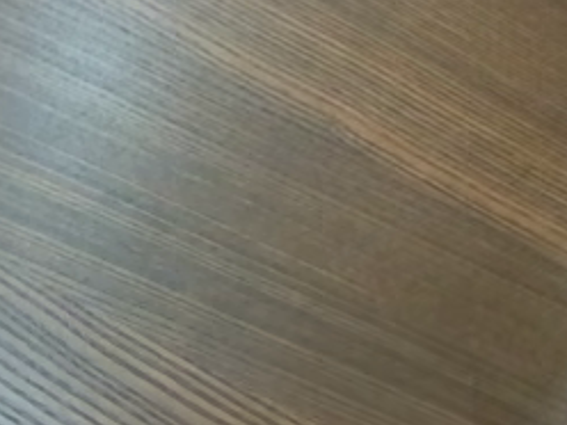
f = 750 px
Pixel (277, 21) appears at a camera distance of 34.0 cm.
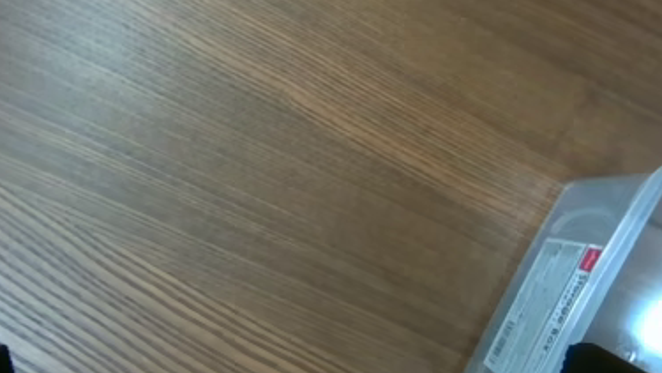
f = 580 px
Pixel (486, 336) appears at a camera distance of 35.6 cm.
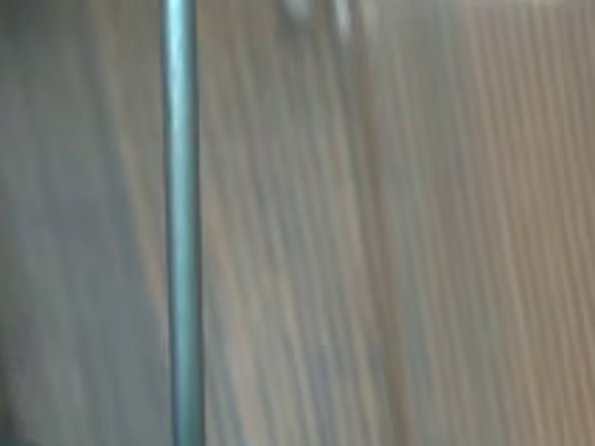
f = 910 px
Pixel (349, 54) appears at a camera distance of 15.9 cm.
